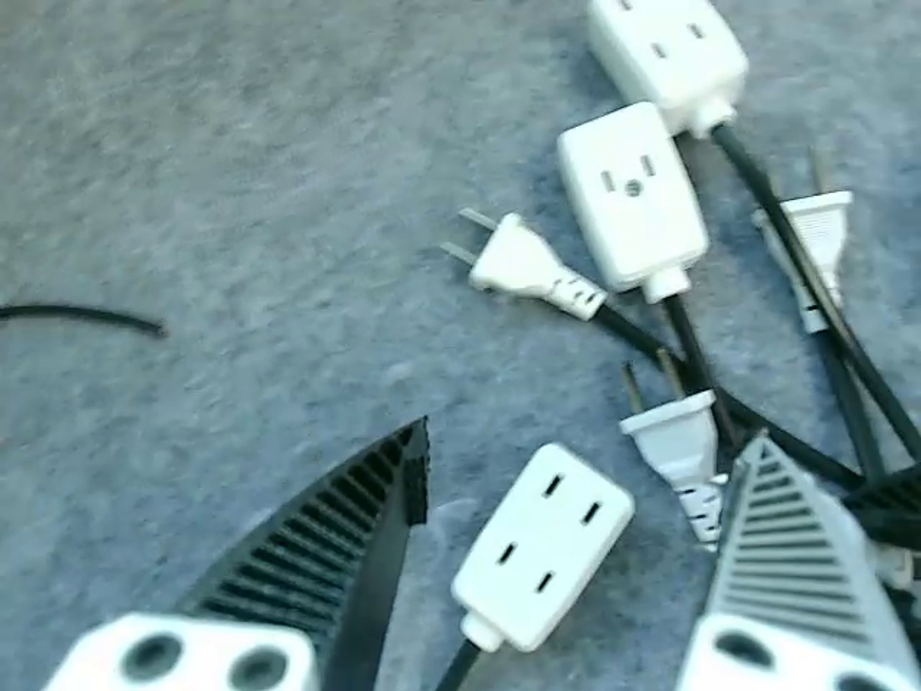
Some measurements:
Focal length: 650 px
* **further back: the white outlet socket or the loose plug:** the loose plug
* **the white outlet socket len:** 6 centimeters
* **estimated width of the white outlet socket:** 3 centimeters
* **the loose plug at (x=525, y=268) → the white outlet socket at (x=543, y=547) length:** 8 centimeters
